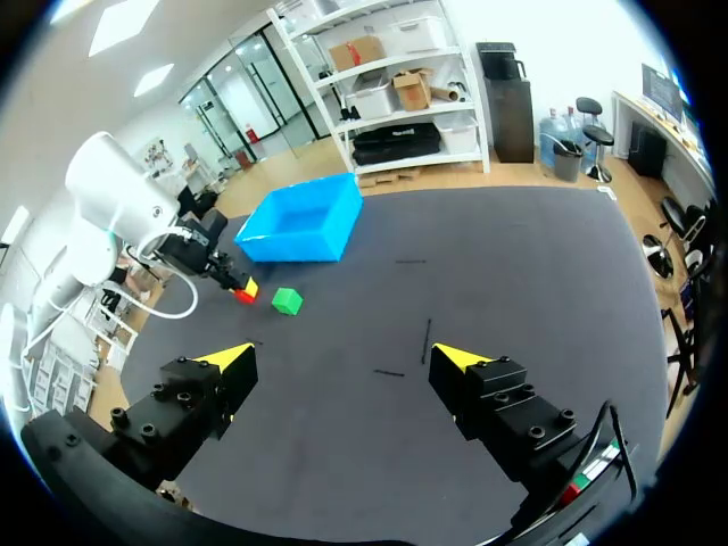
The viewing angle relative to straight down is 43 deg.
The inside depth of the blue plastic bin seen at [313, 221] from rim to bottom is 70 mm.
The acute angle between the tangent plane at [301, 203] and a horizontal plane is 85 deg.
